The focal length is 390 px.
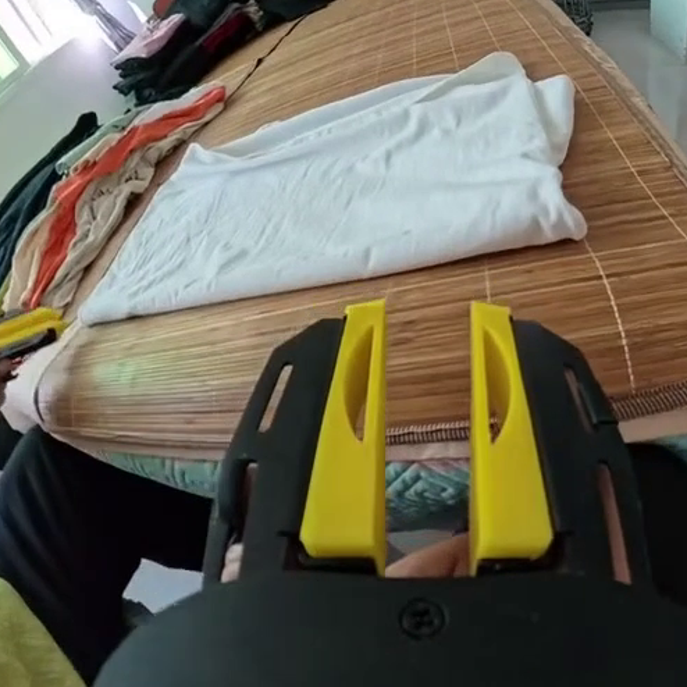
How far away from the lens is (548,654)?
37 millimetres

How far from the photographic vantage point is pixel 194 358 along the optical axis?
328 millimetres

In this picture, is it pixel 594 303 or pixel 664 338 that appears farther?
pixel 594 303

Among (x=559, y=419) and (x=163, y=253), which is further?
(x=163, y=253)

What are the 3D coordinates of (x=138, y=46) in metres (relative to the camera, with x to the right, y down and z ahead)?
(-0.896, -1.131, 1.183)

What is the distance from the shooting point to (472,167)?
0.988 feet

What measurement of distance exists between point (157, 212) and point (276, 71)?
0.526 m

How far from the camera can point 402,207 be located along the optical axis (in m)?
0.320

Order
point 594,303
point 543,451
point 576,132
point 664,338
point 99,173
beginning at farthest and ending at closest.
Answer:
point 99,173, point 576,132, point 594,303, point 664,338, point 543,451

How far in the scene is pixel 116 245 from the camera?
0.673 m

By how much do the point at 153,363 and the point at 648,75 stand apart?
189.9 centimetres

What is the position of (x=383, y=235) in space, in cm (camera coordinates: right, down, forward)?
(2.9, -8.4, 29.4)

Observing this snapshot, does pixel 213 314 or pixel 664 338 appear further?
pixel 213 314

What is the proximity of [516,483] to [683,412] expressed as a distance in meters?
0.164

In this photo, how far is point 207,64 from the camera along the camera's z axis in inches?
51.54

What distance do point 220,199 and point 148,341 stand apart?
24.7 centimetres

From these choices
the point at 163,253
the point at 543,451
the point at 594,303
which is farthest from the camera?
the point at 163,253

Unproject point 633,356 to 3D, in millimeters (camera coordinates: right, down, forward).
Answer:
(148, 9, 162)

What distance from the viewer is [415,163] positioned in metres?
0.357

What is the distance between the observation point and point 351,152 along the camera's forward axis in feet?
1.419

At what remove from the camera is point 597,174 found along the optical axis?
251 mm

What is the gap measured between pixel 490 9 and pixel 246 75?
2.240 ft

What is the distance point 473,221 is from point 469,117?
0.194 meters
